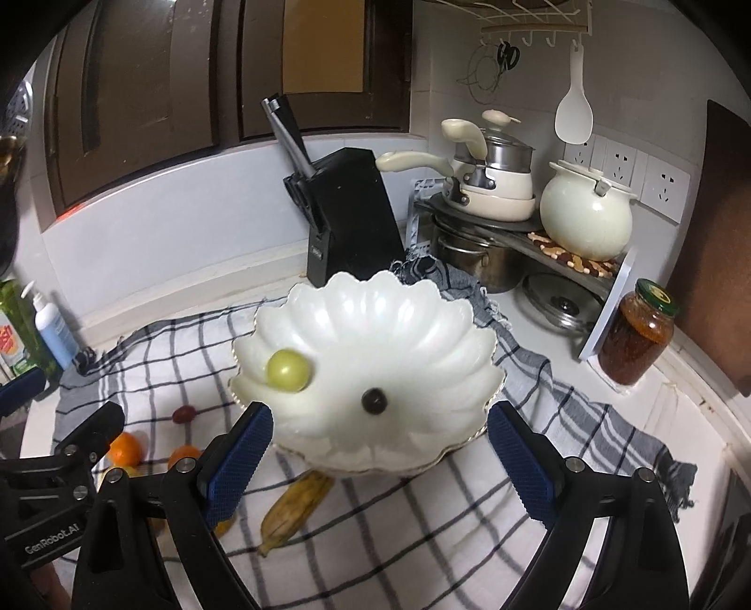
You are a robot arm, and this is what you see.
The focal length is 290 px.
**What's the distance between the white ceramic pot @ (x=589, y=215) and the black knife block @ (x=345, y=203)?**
35.2 centimeters

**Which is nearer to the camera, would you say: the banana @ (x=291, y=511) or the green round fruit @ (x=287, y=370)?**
The banana

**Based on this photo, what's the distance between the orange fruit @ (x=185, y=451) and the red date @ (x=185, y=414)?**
7.4 centimeters

